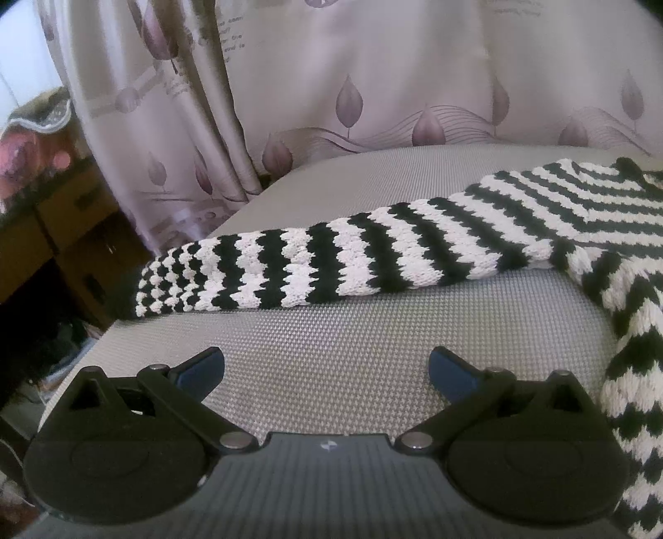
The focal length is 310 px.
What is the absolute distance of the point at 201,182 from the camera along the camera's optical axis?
66.3 cm

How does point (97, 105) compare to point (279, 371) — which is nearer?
point (279, 371)

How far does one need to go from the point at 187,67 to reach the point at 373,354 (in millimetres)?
568

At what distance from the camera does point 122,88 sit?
50.3 cm

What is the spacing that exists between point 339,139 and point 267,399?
477 mm

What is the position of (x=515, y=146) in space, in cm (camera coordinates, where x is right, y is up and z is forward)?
(30.8, 20.1, 39.8)

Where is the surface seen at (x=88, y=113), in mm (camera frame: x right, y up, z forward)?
(-540, 365, 486)

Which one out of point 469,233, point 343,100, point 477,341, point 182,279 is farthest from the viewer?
point 343,100

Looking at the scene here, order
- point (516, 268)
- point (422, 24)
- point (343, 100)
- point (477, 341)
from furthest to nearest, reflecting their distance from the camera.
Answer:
point (343, 100) > point (422, 24) > point (516, 268) > point (477, 341)

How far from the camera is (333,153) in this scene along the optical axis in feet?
1.773

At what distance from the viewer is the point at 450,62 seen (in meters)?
0.376

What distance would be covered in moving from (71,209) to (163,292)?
60.6 centimetres

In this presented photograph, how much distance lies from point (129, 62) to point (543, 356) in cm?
82.7

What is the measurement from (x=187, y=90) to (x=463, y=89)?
1.589 feet

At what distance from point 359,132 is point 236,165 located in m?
0.234

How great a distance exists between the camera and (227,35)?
1.229ft

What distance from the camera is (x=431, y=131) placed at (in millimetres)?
470

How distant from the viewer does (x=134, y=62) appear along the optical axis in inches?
18.54

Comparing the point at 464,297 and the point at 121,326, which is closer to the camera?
the point at 464,297

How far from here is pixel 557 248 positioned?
0.164 m

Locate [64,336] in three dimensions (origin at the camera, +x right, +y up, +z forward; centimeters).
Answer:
(-82.5, -20.6, 71.1)

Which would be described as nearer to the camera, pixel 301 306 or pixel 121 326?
pixel 301 306

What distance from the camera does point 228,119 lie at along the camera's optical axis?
0.483 metres
